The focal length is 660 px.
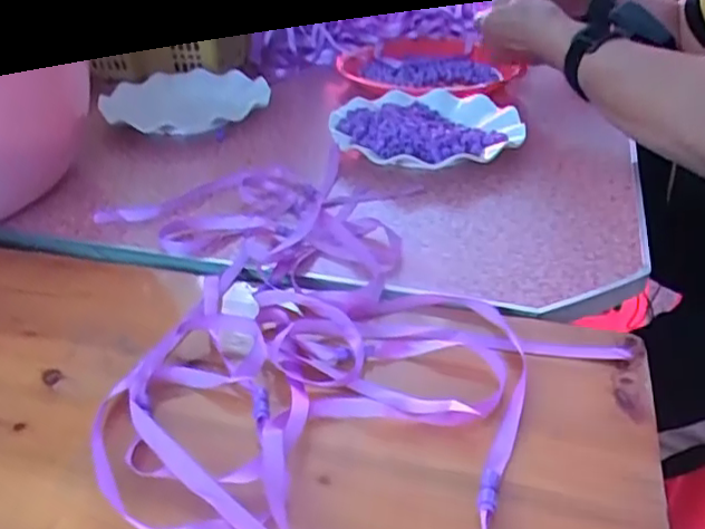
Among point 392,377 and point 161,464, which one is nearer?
point 161,464

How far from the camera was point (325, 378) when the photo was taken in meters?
0.366

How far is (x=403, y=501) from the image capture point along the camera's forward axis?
30.1 cm

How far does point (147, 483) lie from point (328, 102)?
0.606 m

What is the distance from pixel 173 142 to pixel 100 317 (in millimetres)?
322

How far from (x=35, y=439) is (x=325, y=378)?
0.502 ft

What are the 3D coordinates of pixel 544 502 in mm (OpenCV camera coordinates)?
(87, 107, 299)

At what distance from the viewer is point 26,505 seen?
30.8cm

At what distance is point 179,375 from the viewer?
37.2 cm

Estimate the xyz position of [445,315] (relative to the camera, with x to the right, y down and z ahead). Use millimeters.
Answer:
(59, 32, 423)

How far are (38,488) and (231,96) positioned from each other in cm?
57.6

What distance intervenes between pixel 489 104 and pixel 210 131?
0.303 meters

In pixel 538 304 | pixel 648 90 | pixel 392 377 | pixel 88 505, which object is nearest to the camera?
pixel 88 505

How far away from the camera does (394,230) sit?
508mm

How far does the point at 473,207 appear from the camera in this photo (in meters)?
0.560

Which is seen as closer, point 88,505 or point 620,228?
point 88,505

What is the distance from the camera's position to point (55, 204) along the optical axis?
1.908 ft

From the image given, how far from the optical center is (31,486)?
0.317 meters

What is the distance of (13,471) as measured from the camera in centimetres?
32.5

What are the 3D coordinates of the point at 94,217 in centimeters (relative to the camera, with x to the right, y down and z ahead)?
(-21.3, -3.9, 54.6)

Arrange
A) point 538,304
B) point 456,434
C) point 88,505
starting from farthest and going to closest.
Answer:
point 538,304 > point 456,434 > point 88,505

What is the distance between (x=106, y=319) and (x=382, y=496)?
0.748ft

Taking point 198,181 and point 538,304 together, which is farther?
point 198,181
